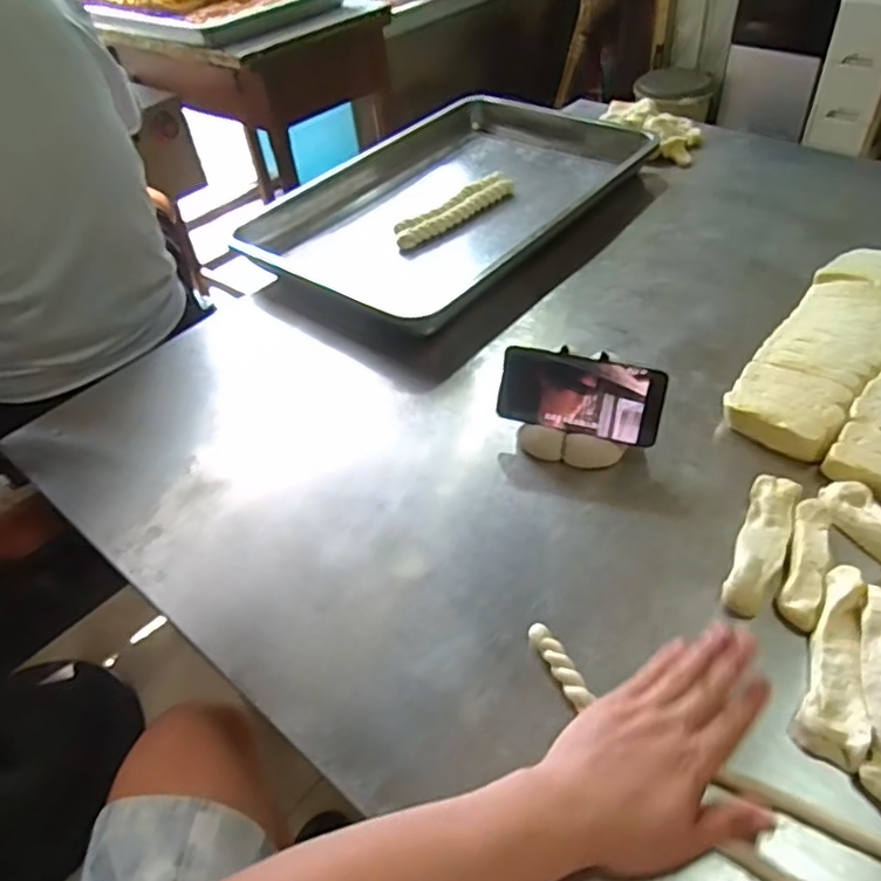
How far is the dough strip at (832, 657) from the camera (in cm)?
49.3
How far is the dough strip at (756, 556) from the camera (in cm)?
58.1
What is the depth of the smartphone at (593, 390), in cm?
67.6
